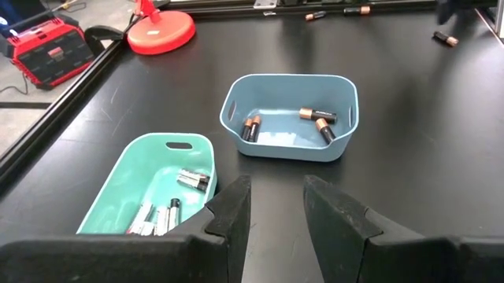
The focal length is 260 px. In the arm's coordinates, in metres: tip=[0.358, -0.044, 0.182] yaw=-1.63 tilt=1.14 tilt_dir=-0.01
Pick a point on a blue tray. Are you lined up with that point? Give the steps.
Blue tray: at (290, 116)
Going straight down, the gripper lands: below the image
Error right in the image ≈ 0.025 m
Error up in the image ≈ 0.220 m
Image right, in the arm's axes = (cos(yaw), sin(yaw)) = (cos(-1.63), sin(-1.63)) = (-0.059, -0.998)
Image up, in the arm's axes = (-sin(yaw), cos(yaw)) = (0.998, -0.059)
Move = error right * image right + error up * image up = 0.025 * (-0.059, -0.998) + 0.220 * (0.998, -0.059) = (0.218, -0.038) m
New position = tip + move = (0.358, -0.044) + (0.218, -0.038) = (0.576, -0.082) m
Length of the move = sqrt(0.218^2 + (-0.038)^2) = 0.221 m
Lined up (within 0.02 m)? 0.221 >= 0.02, so no
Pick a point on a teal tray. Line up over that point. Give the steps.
Teal tray: at (150, 189)
Going straight down, the gripper lands: below the image
Error right in the image ≈ -0.158 m
Error up in the image ≈ 0.119 m
Image right, in the arm's axes = (cos(yaw), sin(yaw)) = (cos(-1.63), sin(-1.63)) = (-0.059, -0.998)
Image up, in the arm's axes = (-sin(yaw), cos(yaw)) = (0.998, -0.059)
Move = error right * image right + error up * image up = -0.158 * (-0.059, -0.998) + 0.119 * (0.998, -0.059) = (0.128, 0.151) m
New position = tip + move = (0.358, -0.044) + (0.128, 0.151) = (0.486, 0.107) m
Length of the move = sqrt(0.128^2 + 0.151^2) = 0.198 m
Lined up to begin with (within 0.02 m)? 0.198 >= 0.02, so no
